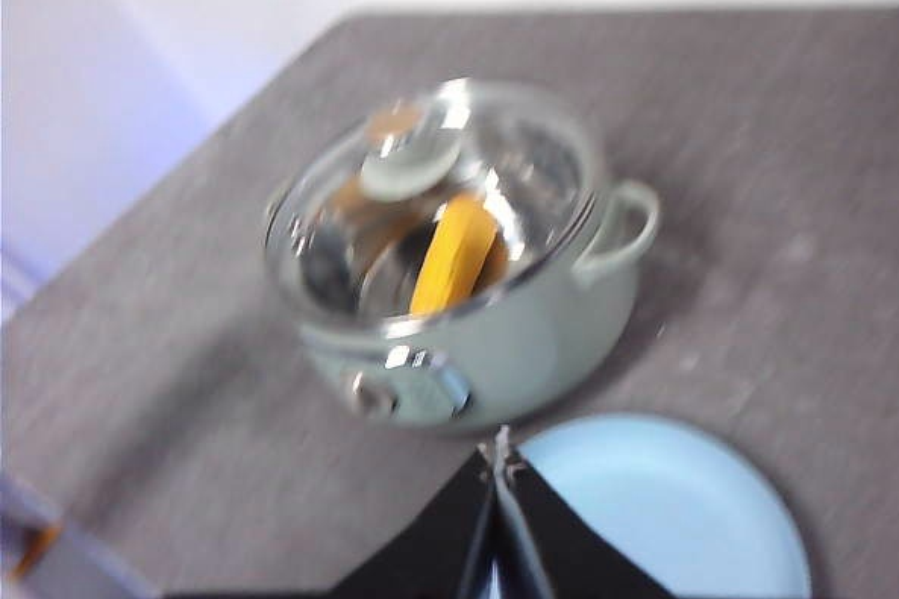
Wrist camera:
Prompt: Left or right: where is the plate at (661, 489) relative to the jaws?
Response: Right.

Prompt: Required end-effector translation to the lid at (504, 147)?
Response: Right by 0.6 centimetres; up by 1.5 centimetres; forward by 42.0 centimetres.

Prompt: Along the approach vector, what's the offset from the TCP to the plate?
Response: 24.0 centimetres.

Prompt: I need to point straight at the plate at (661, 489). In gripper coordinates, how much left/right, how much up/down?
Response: Right by 10.1 centimetres; down by 16.9 centimetres.

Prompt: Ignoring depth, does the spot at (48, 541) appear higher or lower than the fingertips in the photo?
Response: Lower.

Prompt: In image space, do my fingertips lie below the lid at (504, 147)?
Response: Yes.

